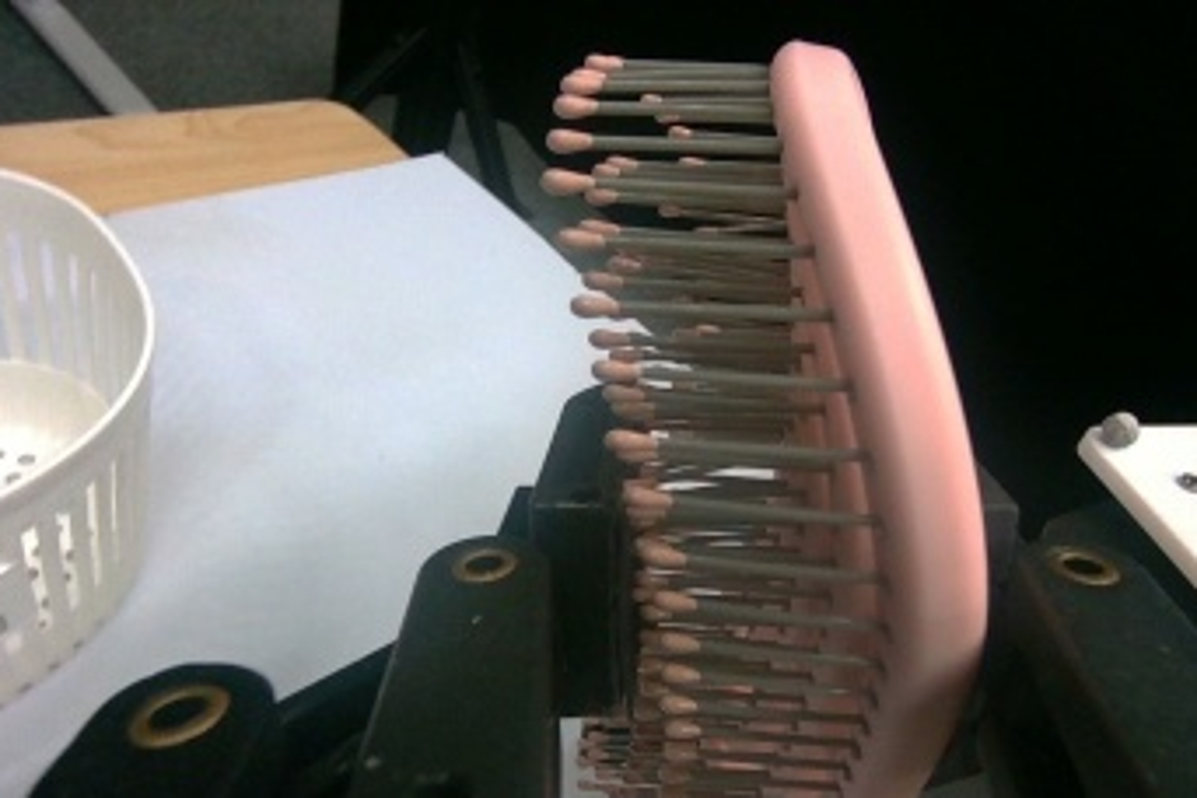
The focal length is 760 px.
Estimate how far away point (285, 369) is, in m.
0.330
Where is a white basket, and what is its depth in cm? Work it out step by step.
Position in the image: (36, 292)
Edge pixels: (40, 183), (40, 677)
Size in pixels = 677 - 183 = 494 px
Physical size ≈ 13.8 cm
Depth = focal length · physical size / size in pixels = 760 · 13.8 / 494 = 21.2 cm
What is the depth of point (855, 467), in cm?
7.3
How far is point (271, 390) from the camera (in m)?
0.320
